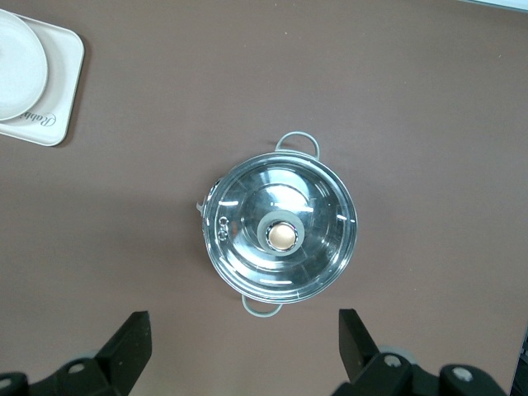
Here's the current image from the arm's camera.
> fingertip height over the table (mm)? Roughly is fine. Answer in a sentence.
The drop is 469 mm.
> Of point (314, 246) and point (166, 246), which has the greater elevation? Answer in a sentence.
It's point (314, 246).
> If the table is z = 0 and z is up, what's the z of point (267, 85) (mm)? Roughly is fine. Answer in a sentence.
Its height is 0 mm.
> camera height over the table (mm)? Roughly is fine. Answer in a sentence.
It's 627 mm up.
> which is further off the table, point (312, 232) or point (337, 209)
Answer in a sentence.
It's point (337, 209).
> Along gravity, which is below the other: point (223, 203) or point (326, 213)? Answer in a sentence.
It's point (326, 213).
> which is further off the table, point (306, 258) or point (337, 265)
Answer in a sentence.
It's point (337, 265).
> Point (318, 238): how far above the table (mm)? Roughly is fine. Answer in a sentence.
Its height is 62 mm.
